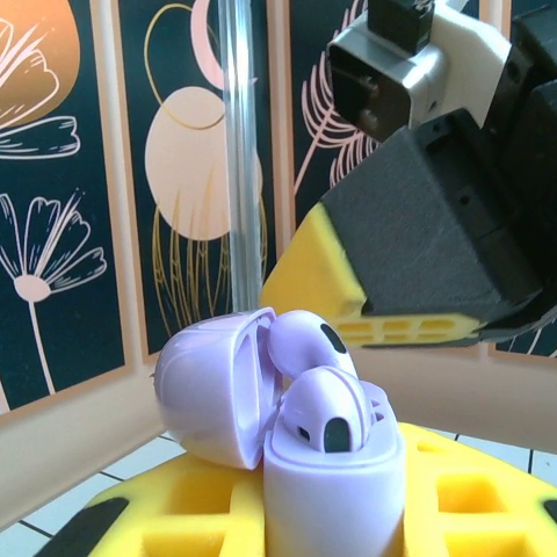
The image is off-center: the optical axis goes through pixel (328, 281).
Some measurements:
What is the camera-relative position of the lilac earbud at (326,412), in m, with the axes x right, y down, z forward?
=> (0.000, 0.017, 0.060)
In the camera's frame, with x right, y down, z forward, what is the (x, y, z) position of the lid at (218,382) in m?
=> (-0.015, 0.014, 0.065)
